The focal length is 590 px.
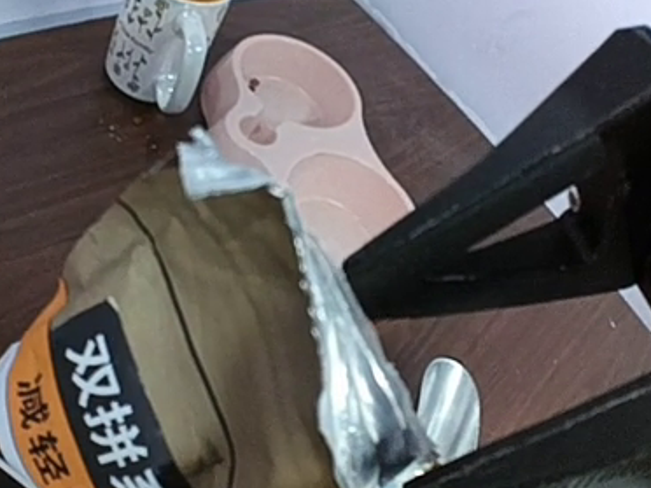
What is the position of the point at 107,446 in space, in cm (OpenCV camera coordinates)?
(-4.0, 3.7, 9.9)

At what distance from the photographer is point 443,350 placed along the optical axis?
51.2 cm

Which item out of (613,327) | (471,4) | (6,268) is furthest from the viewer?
(471,4)

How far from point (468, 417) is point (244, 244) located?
0.36 m

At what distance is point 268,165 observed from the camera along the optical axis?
465mm

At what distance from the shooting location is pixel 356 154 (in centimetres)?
52.7

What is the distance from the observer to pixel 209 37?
466mm

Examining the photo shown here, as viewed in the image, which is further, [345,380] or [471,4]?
[471,4]

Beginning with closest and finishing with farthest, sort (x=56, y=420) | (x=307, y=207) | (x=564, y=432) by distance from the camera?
(x=564, y=432) < (x=56, y=420) < (x=307, y=207)

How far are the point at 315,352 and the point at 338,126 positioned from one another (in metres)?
0.47

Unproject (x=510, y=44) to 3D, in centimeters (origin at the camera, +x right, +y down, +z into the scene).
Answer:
(25.3, -27.5, 75.3)

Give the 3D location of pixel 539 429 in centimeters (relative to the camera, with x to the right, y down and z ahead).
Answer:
(3.0, 2.6, 7.7)

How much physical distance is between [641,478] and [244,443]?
69 millimetres

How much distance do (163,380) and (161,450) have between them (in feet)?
0.04

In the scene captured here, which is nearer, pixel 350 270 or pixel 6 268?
pixel 350 270

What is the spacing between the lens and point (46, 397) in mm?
105

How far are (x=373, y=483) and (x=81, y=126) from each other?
456mm

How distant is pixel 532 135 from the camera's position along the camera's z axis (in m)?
0.10

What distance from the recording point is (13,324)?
35.0 centimetres

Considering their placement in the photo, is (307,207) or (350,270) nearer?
(350,270)

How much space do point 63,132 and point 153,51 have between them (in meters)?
0.10

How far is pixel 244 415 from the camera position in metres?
0.09

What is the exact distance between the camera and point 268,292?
8.9 centimetres
